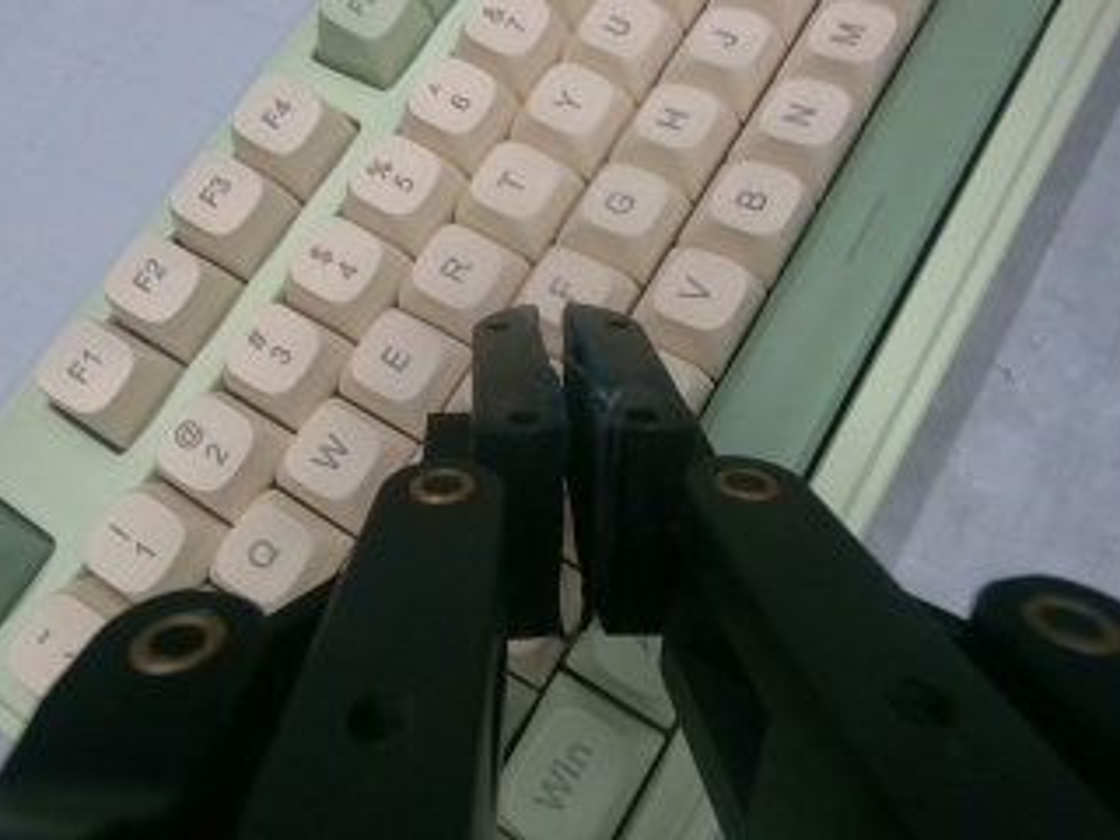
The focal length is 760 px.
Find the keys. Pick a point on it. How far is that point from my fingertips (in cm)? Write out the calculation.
Where the fingertips would meet: at (545, 388), depth ~ 10.8 cm
Keys: at (348, 264), depth ~ 13.1 cm
Ahead = object depth - fingertip depth = 13.1 - 10.8 = 2.3 cm
Right of the fingertips ~ -3.3 cm
Down from the fingertips ~ -2.2 cm
Total distance = sqrt(ahead**2 + right**2 + down**2) = sqrt(2.3**2 + (-3.3)**2 + (-2.2)**2) = 4.6 cm
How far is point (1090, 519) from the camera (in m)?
0.127
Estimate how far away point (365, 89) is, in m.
0.150
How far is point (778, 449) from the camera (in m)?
0.113
